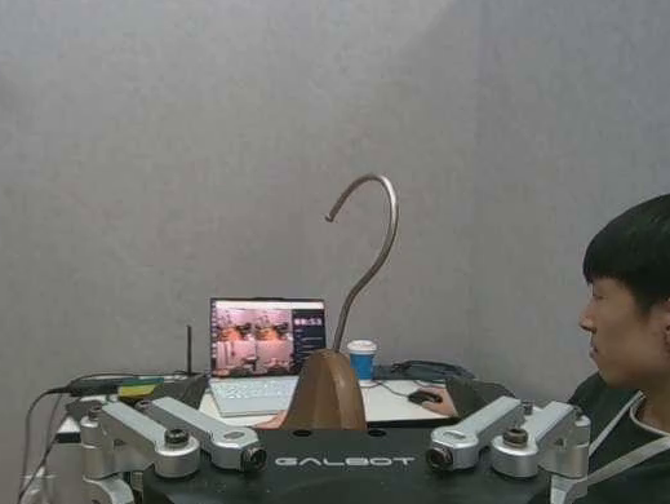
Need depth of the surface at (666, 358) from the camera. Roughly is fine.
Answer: ~62 cm
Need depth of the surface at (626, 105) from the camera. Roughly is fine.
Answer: ~123 cm
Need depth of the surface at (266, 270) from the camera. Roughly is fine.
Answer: ~163 cm
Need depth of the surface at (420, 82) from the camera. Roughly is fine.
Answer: ~178 cm
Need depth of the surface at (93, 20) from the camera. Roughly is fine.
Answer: ~149 cm
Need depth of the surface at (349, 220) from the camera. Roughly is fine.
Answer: ~170 cm
